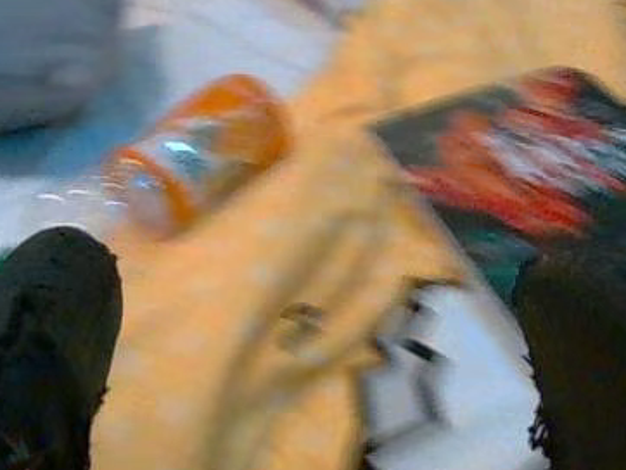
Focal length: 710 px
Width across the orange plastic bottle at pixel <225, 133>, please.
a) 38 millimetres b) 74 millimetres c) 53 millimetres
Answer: c
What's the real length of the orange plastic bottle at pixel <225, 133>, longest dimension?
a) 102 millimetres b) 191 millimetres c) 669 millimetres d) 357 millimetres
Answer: a
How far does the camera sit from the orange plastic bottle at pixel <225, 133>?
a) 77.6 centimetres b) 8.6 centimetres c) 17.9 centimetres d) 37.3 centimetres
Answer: d
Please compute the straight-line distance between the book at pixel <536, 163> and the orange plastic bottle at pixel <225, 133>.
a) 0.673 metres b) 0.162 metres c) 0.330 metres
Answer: b
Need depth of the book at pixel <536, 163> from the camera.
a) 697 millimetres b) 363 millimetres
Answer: b
